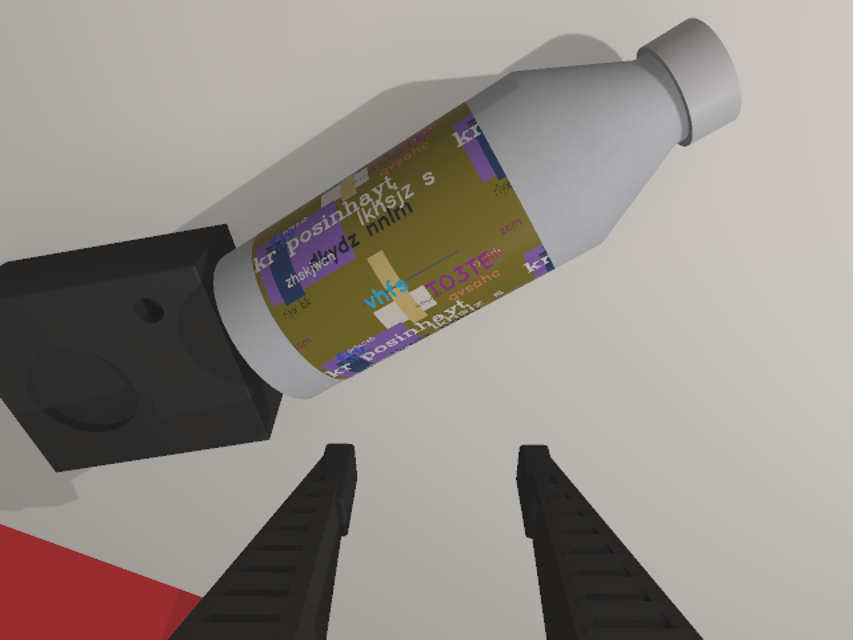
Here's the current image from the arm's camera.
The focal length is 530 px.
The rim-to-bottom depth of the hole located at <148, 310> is 1.0 centimeters.
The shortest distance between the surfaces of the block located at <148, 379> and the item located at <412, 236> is 0.4 centimeters.
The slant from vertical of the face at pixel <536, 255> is 66°.
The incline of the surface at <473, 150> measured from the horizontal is 48°.
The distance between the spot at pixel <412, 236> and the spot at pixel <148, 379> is 10.8 centimeters.
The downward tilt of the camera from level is 59°.
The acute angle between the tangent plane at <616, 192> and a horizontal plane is 32°.
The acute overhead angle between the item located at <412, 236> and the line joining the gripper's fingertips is 31°.
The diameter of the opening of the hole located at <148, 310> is 0.9 centimeters.
